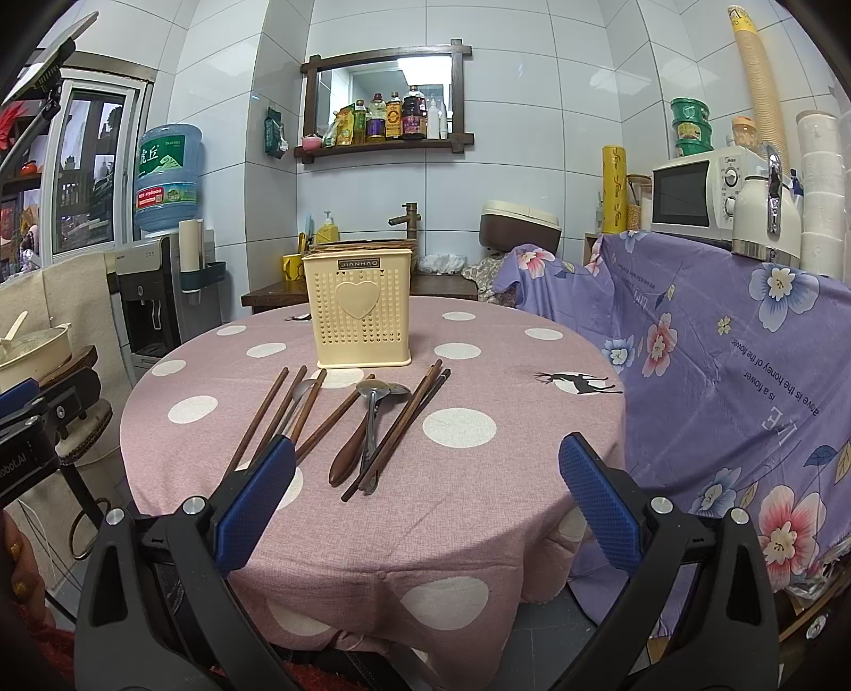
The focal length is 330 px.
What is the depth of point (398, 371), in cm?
43.2
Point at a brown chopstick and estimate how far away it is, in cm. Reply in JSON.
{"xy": [323, 372], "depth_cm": 41.4}
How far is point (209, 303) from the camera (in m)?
1.01
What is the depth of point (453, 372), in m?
0.43
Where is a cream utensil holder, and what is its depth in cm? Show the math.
Location: (359, 291)
Edges: (310, 310), (408, 307)
Apparent size = sqrt((408 - 310)^2 + (310 - 307)^2) = 98 px
Actual size ≈ 12.9 cm
Depth = focal length * actual size / apparent size = 330 * 12.9 / 98 = 43.4 cm
